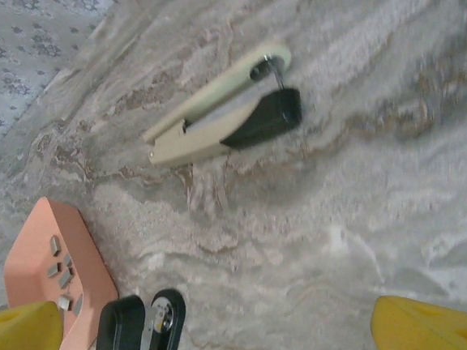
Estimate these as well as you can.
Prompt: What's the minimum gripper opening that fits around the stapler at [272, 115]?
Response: 59 mm.

